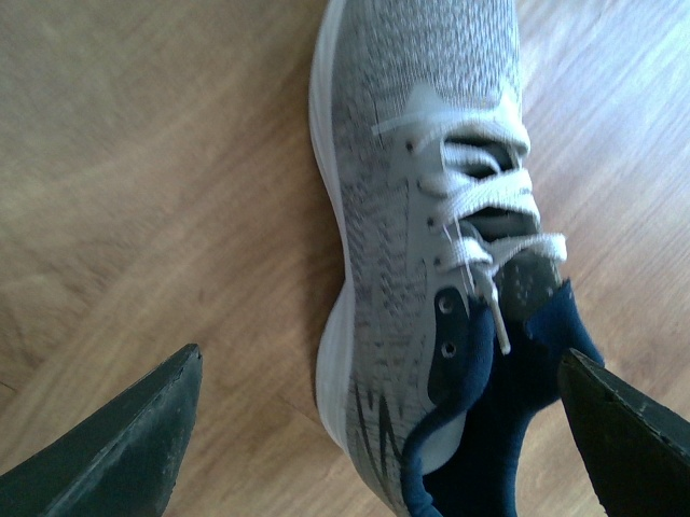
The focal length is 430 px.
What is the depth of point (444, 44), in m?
0.155
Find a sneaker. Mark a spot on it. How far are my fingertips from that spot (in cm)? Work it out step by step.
Where the fingertips would meet: pixel (379, 360), depth ~ 10.0 cm
Sneaker: pixel (421, 140), depth ~ 15.0 cm
Ahead = object depth - fingertip depth = 15.0 - 10.0 = 5.0 cm
Right of the fingertips ~ 1.8 cm
Down from the fingertips ~ -6.6 cm
Distance = sqrt(ahead**2 + right**2 + down**2) = sqrt(5.0**2 + 1.8**2 + (-6.6)**2) = 8.5 cm
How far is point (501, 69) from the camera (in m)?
0.163
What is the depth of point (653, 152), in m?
0.261
